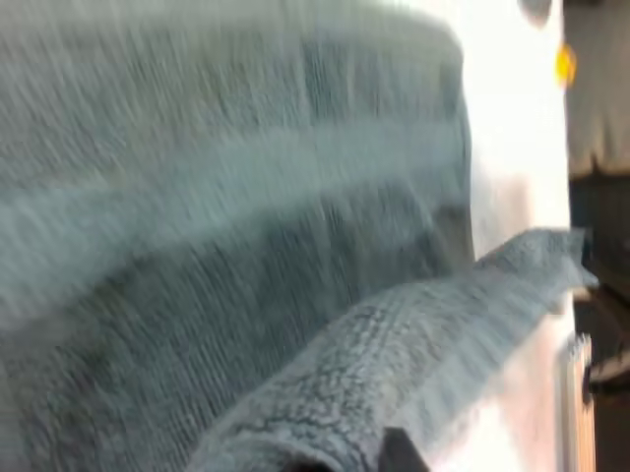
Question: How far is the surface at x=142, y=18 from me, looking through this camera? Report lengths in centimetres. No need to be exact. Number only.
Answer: 14

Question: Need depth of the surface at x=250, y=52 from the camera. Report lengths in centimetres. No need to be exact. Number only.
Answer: 16

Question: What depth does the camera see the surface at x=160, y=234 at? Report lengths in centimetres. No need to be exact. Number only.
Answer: 11

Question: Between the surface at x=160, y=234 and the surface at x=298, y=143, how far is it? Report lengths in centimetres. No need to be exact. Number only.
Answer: 5

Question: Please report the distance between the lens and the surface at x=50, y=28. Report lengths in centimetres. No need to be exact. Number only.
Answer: 12

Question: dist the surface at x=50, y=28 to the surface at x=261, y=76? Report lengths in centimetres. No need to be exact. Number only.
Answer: 4

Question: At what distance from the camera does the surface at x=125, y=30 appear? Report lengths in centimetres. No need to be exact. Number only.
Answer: 14

